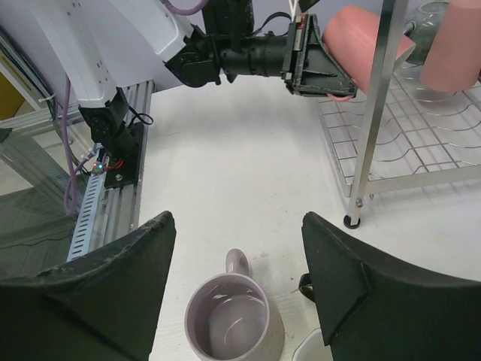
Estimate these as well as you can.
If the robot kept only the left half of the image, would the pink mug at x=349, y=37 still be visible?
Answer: no
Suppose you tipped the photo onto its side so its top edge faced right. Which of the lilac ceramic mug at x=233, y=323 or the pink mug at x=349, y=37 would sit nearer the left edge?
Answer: the lilac ceramic mug
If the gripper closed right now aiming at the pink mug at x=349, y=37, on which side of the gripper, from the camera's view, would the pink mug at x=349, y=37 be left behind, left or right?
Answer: right
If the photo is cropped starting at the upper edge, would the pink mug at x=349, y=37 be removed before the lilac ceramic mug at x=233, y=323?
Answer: yes
